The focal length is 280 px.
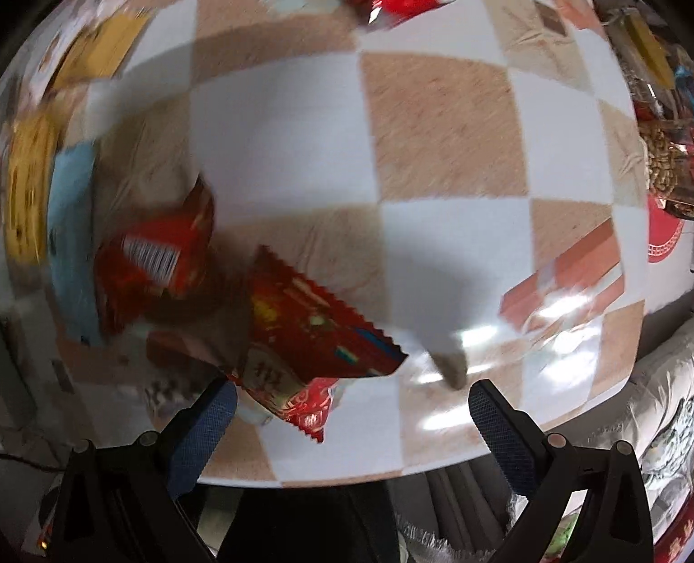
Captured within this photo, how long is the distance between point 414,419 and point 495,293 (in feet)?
0.249

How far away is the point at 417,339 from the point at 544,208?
90 millimetres

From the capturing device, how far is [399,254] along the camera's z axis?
10.8cm

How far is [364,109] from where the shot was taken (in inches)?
3.63

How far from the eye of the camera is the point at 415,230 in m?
0.106

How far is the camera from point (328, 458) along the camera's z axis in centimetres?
13.2

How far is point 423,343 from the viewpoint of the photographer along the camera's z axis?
11.8cm

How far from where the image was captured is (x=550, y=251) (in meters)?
0.112

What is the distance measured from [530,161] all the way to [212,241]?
144 mm

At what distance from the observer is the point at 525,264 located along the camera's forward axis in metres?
0.113

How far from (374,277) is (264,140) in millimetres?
68

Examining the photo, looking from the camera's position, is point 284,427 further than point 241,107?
Yes

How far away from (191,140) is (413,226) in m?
0.097

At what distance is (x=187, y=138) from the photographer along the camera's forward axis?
3.50 inches

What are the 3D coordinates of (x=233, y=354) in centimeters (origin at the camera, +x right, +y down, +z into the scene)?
(-4.9, 3.1, 11.1)

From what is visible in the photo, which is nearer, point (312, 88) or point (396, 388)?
point (312, 88)

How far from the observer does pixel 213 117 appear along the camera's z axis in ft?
0.286

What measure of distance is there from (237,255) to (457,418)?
0.452 feet

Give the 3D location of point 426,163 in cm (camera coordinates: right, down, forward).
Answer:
(3.1, -4.7, 10.0)

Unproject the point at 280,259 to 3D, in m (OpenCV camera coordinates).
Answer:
(-0.025, -0.008, 0.104)
